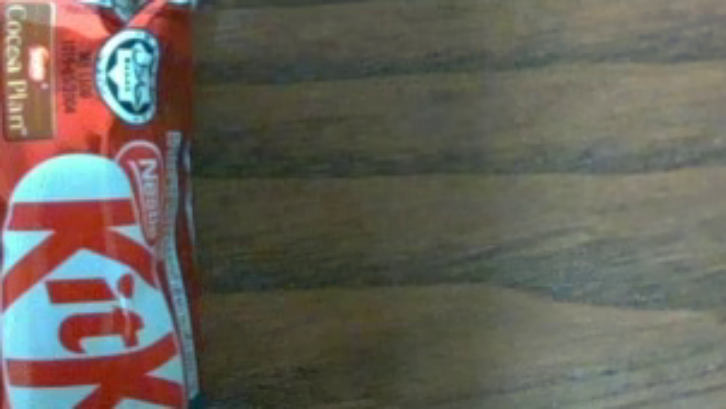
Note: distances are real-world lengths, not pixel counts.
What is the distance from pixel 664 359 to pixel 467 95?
0.045 meters

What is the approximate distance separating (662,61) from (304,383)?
6.5 centimetres

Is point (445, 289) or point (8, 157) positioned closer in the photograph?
point (8, 157)

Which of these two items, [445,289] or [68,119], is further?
[445,289]

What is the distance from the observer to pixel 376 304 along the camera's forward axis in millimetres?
109

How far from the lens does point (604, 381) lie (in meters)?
0.115

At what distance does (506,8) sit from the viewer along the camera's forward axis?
112 millimetres

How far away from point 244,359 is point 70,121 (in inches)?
1.76

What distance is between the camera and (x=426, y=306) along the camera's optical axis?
0.362 feet

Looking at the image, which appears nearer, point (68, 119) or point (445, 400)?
point (68, 119)

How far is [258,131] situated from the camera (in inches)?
4.18

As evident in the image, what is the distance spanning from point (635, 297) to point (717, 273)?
1.2 cm

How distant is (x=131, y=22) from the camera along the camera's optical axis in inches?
3.13

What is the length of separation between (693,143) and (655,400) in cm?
3.6

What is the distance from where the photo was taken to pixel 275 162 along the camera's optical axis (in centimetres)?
10.7

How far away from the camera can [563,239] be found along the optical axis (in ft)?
0.372

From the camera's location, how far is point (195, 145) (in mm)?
105

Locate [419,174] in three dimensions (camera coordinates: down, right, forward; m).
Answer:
(-0.004, 0.007, 0.110)

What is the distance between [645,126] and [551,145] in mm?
13

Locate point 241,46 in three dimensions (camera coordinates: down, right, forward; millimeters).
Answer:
(-21, -17, 106)

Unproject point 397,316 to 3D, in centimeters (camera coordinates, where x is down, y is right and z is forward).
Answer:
(1.5, 0.4, 11.0)
